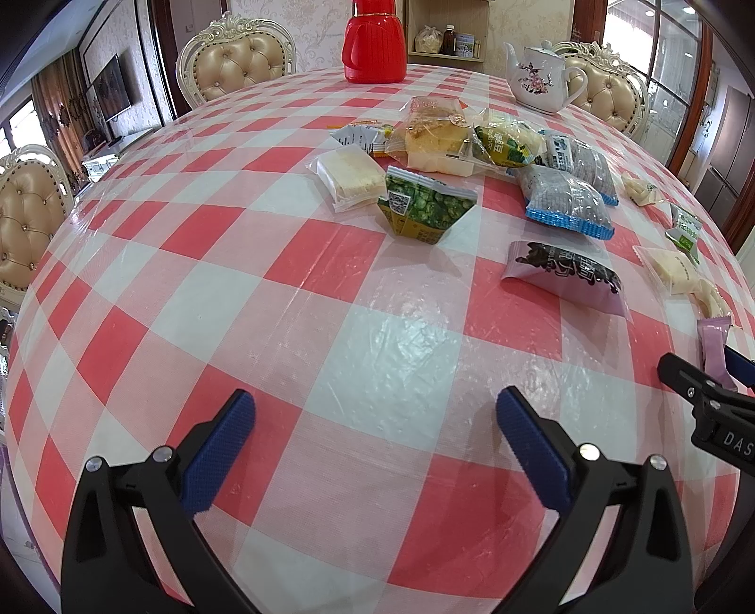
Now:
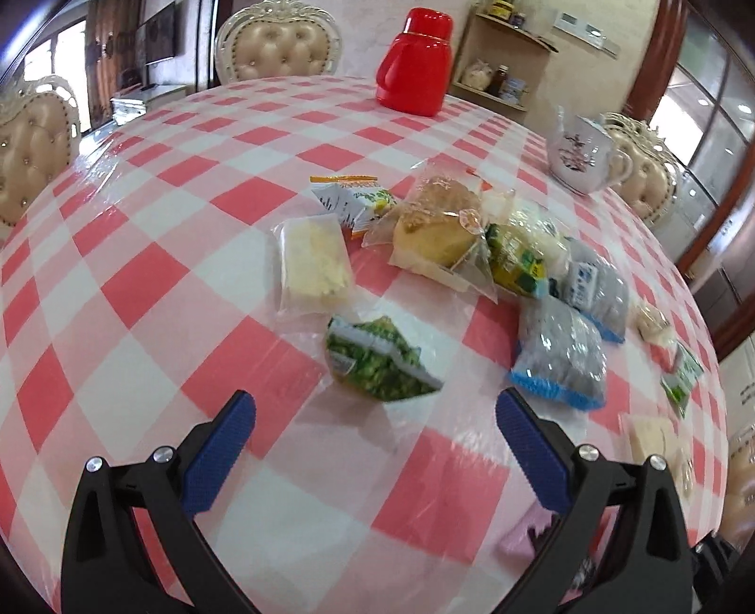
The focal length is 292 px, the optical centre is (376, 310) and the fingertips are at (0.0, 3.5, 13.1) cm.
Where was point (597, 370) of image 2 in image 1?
[597, 203]
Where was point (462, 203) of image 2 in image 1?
[449, 114]
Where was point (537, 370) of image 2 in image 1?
[546, 204]
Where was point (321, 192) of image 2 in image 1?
[338, 134]
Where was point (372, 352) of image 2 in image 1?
[421, 187]
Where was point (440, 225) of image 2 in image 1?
[438, 129]
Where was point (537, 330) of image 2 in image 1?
[535, 181]
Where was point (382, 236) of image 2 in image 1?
[397, 147]
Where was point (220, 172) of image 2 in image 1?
[240, 152]
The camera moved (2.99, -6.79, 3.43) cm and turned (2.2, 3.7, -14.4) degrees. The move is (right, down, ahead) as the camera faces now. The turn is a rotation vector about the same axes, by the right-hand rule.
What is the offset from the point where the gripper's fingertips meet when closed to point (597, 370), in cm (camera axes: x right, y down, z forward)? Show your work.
In image 1: (597, 203)
Lens distortion: too large to triangulate
Estimated depth ≈ 13.7 cm
Right of the camera ≈ 13.4 cm
Down from the camera ≈ 3.6 cm
From the fingertips = (right, down, depth) − fingertips = (13.4, 3.6, 13.7) − (0.0, 3.5, 13.1) = (13.4, 0.1, 0.6) cm
Between the fingers? no
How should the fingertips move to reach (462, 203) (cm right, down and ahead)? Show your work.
In image 1: (449, 114)
Lens distortion: too large to triangulate
Estimated depth ≈ 17.3 cm
Right of the camera ≈ 5.5 cm
Down from the camera ≈ -6.9 cm
From the fingertips = (right, down, depth) − fingertips = (5.5, -6.9, 17.3) − (0.0, 3.5, 13.1) = (5.5, -10.4, 4.2) cm
Between the fingers? no
